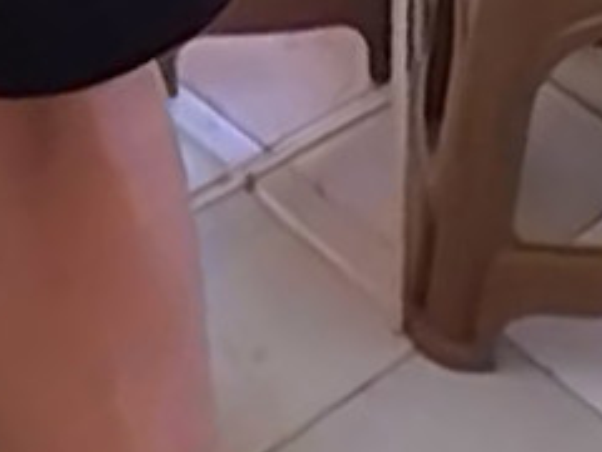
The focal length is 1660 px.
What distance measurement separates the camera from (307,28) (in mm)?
1757

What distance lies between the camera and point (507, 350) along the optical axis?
1.50 m

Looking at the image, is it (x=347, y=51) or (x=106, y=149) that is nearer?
(x=106, y=149)

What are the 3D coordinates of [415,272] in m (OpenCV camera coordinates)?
(0.103, 0.042, 1.509)

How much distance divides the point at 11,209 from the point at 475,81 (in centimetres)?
93.1

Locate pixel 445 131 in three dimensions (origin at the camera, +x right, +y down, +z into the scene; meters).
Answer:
(0.122, -0.080, 1.409)

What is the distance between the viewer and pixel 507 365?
58.99 inches

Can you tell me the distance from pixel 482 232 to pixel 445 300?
0.321 feet

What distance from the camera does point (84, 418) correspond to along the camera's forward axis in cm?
47.0

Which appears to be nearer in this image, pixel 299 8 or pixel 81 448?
pixel 81 448

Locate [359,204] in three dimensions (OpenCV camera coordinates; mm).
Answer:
(57, -20, 1605)

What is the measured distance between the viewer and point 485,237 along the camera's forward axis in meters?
1.41

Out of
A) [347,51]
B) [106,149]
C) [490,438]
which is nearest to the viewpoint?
[106,149]

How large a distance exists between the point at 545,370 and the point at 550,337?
3.0 cm

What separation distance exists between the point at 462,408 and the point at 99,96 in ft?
3.50

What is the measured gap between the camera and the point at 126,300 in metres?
0.46

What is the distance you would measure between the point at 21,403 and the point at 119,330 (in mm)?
35

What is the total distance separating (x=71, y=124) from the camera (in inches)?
17.45

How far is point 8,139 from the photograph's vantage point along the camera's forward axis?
446 millimetres

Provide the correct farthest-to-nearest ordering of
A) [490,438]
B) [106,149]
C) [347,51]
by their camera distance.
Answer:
[347,51], [490,438], [106,149]

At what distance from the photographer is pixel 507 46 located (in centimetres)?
131.1

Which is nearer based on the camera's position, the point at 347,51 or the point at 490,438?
the point at 490,438

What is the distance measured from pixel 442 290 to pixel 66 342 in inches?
40.67
